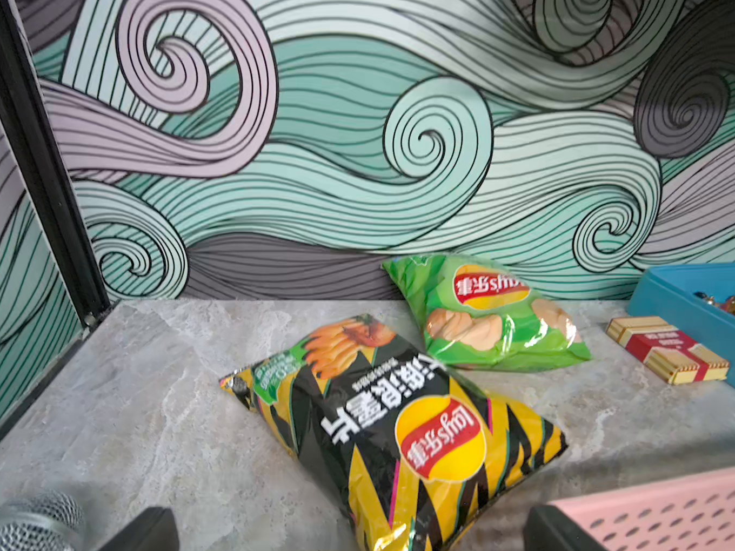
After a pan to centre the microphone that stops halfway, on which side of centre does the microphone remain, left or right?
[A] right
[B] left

[B]

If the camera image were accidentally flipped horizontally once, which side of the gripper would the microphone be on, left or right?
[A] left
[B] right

[B]

